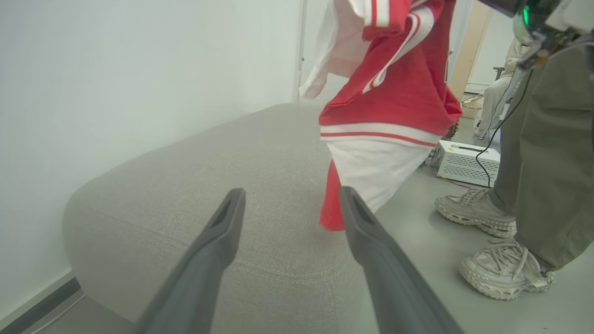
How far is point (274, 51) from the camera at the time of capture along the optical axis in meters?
1.225

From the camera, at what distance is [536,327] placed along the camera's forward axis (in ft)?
1.777

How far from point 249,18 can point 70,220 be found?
948mm

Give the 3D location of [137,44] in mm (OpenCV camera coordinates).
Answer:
(-421, -326, 614)

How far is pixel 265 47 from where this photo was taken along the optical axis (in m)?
1.152

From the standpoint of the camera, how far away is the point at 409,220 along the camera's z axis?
0.942m

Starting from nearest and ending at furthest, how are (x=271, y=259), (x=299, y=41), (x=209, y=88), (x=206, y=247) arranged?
(x=206, y=247) < (x=271, y=259) < (x=209, y=88) < (x=299, y=41)

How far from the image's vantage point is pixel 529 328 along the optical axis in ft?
1.770

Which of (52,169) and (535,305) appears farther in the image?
(535,305)

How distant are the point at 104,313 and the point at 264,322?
1.757ft

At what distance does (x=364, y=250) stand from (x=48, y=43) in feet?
2.277

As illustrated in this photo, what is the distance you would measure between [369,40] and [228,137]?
1.727 ft

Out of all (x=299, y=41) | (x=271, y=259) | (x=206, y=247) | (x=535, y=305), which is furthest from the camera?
(x=299, y=41)

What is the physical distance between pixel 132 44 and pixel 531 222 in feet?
3.703

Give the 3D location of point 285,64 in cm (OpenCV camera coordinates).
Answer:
(-6.2, -59.2, 137.6)

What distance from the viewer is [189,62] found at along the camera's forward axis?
785mm

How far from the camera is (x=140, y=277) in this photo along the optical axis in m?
0.355

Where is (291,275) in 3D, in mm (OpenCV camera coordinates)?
(-6, 142, 299)

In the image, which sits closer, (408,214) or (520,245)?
(520,245)

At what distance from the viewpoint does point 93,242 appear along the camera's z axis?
0.383 meters

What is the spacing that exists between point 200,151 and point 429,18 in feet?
1.652

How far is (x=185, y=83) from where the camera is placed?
2.589ft

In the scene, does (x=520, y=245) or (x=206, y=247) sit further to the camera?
(x=520, y=245)
